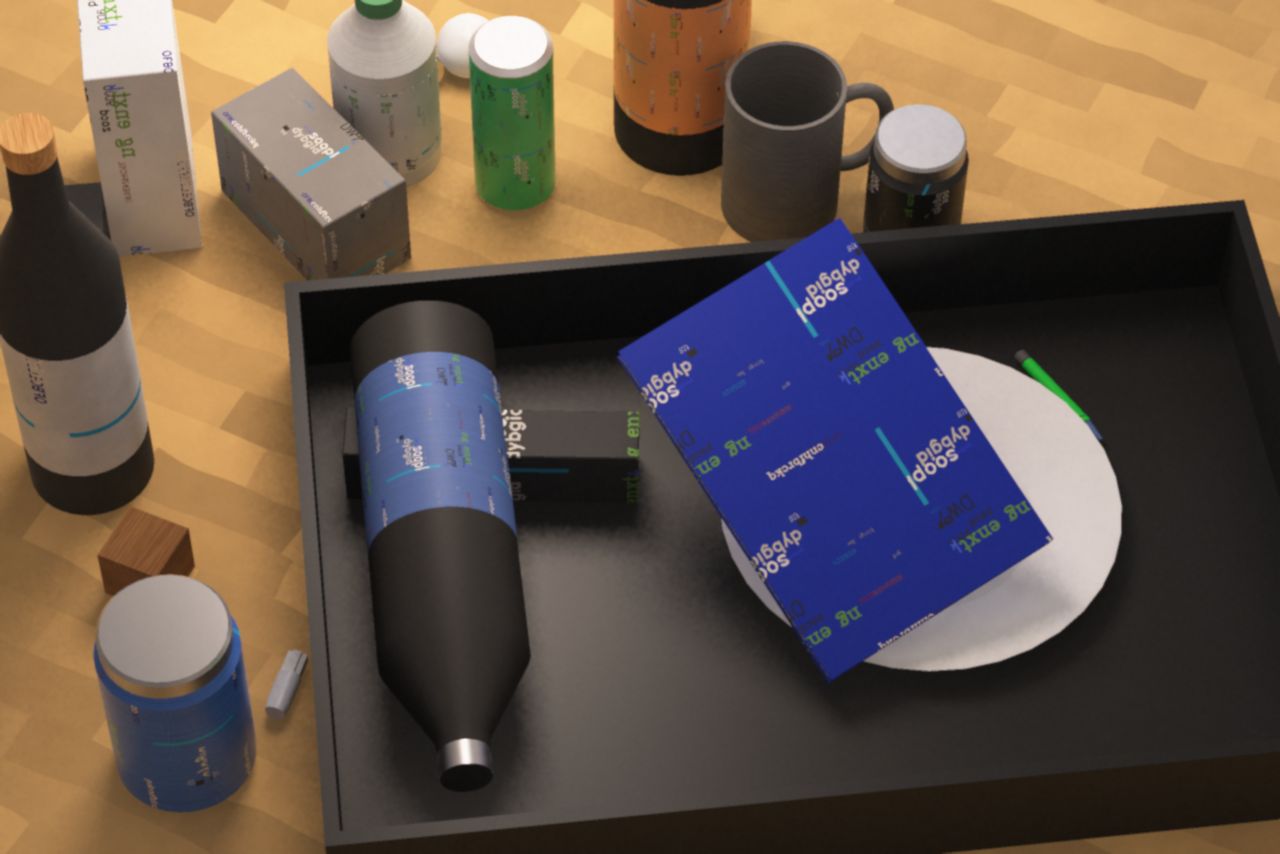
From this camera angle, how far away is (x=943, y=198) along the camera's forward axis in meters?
2.141

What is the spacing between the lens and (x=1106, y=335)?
7.085 feet

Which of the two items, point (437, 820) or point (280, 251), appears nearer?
point (437, 820)

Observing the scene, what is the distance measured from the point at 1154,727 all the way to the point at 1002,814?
0.129 meters

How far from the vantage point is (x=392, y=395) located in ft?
6.632

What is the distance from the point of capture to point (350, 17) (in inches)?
84.73

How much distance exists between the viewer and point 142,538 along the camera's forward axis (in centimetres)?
201.3

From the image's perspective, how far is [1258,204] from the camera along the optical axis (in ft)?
7.321

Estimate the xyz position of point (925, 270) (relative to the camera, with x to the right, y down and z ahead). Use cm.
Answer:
(17.9, -9.8, 213.8)

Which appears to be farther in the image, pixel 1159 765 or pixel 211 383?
pixel 211 383

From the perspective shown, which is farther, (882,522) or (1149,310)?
(1149,310)

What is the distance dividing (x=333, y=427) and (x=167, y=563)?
15.9 centimetres

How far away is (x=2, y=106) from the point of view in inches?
89.65

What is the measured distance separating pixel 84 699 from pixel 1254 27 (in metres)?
0.924

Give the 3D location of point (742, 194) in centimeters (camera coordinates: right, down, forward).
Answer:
(6.5, -14.8, 217.9)

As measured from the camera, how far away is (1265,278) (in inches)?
82.48

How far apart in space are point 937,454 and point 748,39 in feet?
1.111
